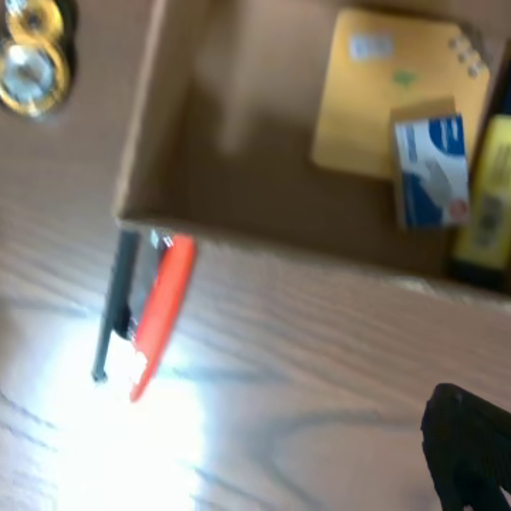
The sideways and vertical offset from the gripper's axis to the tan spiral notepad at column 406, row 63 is 106 mm to the right and 63 mm up.
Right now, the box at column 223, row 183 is 175 mm from the gripper tips.
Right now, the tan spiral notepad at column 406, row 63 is 218 mm from the gripper tips.
